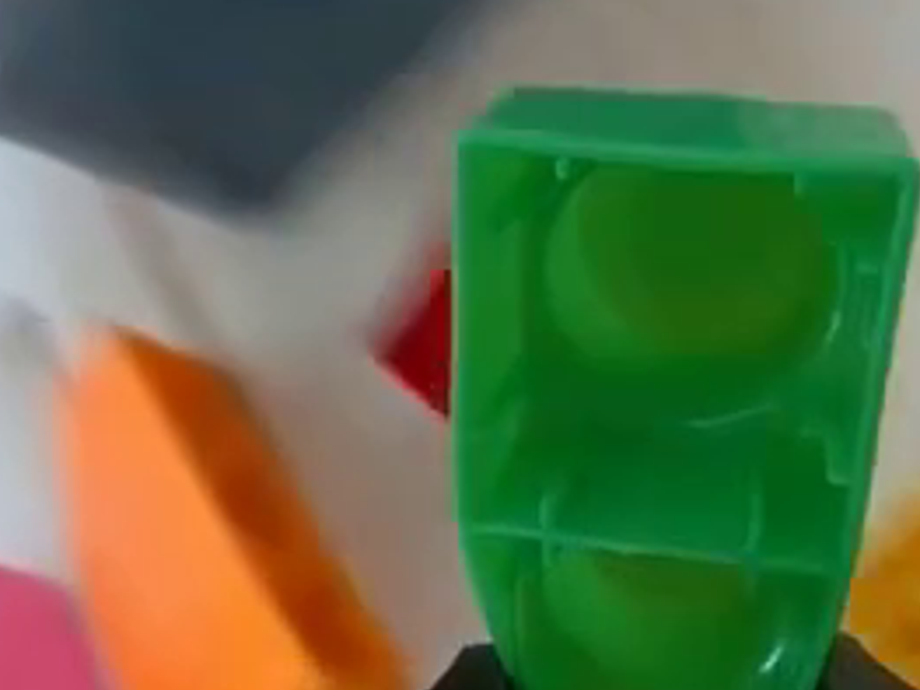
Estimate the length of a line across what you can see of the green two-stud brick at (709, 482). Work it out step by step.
Real size ≈ 3.2 cm
Edge pixels: (451, 467), (870, 492)
Size in the image = √((870 − 451)² + (492 − 467)²) = 420 px
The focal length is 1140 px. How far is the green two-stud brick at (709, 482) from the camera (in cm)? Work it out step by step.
Depth = focal length × real size / size in the image = 1140 × 3.2 / 420 = 8.7 cm
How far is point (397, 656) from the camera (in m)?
0.224
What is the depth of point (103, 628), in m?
0.217
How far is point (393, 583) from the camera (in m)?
0.227
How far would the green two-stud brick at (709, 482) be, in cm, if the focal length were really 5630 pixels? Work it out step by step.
Depth = focal length × real size / size in the image = 5630 × 3.2 / 420 = 42.9 cm
